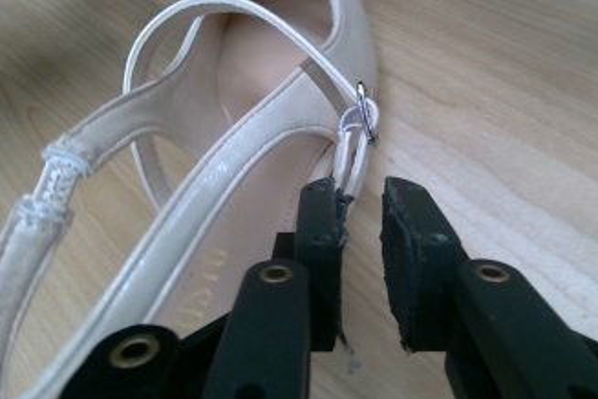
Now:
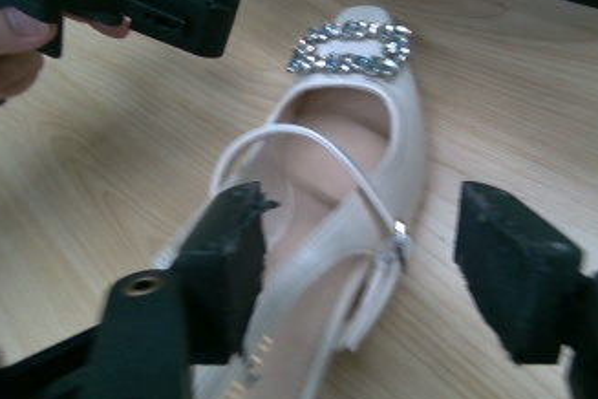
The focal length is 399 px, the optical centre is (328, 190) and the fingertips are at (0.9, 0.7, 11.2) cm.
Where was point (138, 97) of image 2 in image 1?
[76, 7]
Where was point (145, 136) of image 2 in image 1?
[79, 48]
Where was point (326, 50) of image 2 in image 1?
out of view
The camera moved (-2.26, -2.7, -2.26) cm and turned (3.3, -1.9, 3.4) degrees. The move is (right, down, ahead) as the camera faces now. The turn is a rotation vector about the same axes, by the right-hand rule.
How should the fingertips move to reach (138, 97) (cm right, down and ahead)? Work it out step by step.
In image 1: (76, 7)
Lens distortion: small
Without the rotation = (76, 7) rotated by (-3.3, 1.9, -3.4) degrees = (90, 52)
Parallax in x = 90 - 138 = -48 px
Pixels from centre = 90 - 328 = -238 px
Depth = (focal length * move right - pixels from centre * move ahead) / parallax = (399 * (-2.26) - (-238) * (-2.26)) / (-48) = (-901.74 - 537.88) / (-48) = -1439.62 / (-48) = 30.0 cm
Right of the camera = (x - centre x) * depth / focal length = (138 - 328) * 30.0 / 399 = -14.3 cm
Down from the camera = (y - centre y) * depth / focal length = (97 - 190) * 30.0 / 399 = -7.0 cm
From the fingertips = (right, down, depth) - fingertips = (-14.3, -7.0, 30.0) - (0.9, 0.7, 11.2) = (-15.2, -7.7, 18.8) cm
If I closed now, would that point be between the fingertips? no
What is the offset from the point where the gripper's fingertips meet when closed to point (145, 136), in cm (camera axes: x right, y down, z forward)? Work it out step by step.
In image 1: (79, 48)
Lens distortion: small
Without the rotation = (79, 48) rotated by (-3.3, 1.9, -3.4) degrees = (94, 90)
Parallax in x = 94 - 145 = -51 px
Pixels from centre = 94 - 328 = -234 px
Depth = (focal length * move right - pixels from centre * move ahead) / parallax = (399 * (-2.26) - (-234) * (-2.26)) / (-51) = (-901.74 - 528.84) / (-51) = -1430.58 / (-51) = 28.1 cm
Right of the camera = (x - centre x) * depth / focal length = (145 - 328) * 28.1 / 399 = -12.9 cm
Down from the camera = (y - centre y) * depth / focal length = (136 - 190) * 28.1 / 399 = -3.8 cm
From the fingertips = (right, down, depth) - fingertips = (-12.9, -3.8, 28.1) - (0.9, 0.7, 11.2) = (-13.8, -4.5, 16.9) cm
If I closed now, would that point be between the fingertips? no
